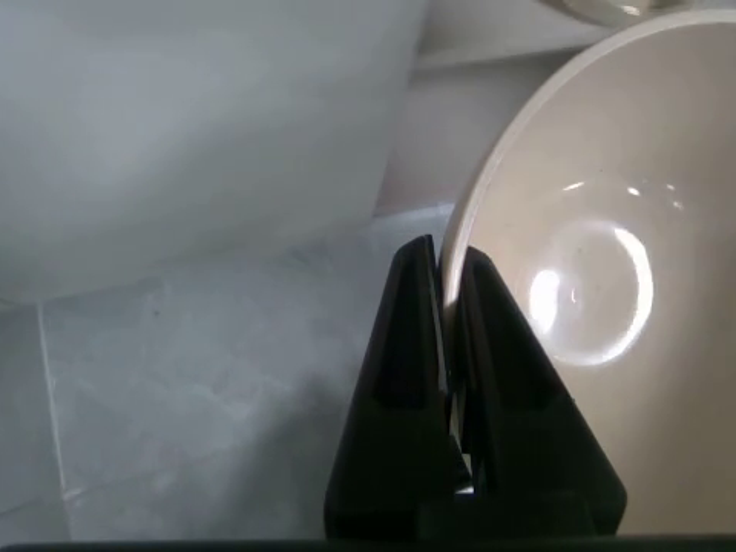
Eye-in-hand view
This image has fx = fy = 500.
How far is point <154, 511> from me, looking through this camera (centimeters)?
60.6 centimetres
point <292, 223> further from lens than the bowl at <683, 276>
Answer yes or no.
yes
Between point <565, 143> and point <232, 290>, which is nearer the lens?
point <565, 143>
Okay, point <14, 448> versus point <178, 117>: which one's closer to the camera?
point <178, 117>
distance from point <565, 143> to point <154, 511> (centimeters)?
63.9 centimetres
Camera distance of point <641, 400> (centimeters)?
16.4 centimetres
